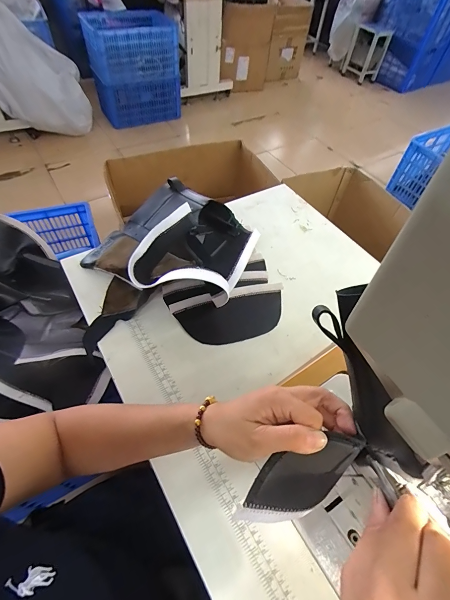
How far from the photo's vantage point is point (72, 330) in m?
0.608

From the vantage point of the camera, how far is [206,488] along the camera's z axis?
35.8 cm

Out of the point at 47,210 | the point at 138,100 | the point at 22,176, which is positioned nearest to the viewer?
the point at 47,210

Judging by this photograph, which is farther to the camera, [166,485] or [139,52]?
[139,52]

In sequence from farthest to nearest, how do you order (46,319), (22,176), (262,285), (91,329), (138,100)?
(138,100) > (22,176) > (46,319) > (262,285) > (91,329)

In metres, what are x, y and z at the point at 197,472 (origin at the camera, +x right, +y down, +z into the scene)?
(-0.033, 0.209, 0.365)

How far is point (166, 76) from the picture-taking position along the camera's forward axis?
2.174 metres

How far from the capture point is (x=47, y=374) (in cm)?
55.7

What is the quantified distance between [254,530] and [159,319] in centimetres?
30.7

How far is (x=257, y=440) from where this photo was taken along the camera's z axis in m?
0.235

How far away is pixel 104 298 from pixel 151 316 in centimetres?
8.1

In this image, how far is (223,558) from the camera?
32.7 cm

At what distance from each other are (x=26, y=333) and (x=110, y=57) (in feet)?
6.483

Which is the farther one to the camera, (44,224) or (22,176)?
(22,176)

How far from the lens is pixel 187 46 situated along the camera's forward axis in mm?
2198

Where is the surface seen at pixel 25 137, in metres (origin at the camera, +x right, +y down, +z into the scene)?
(-1.339, -1.090, 2.048)

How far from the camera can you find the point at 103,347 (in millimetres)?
455

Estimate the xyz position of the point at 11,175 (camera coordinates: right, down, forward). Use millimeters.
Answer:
(-1308, -763, 1873)

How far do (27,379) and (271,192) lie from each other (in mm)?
638

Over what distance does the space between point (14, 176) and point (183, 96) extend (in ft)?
4.563

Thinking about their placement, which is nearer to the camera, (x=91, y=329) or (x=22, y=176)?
(x=91, y=329)

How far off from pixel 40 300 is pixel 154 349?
0.366 meters

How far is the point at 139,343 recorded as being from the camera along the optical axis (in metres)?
0.465
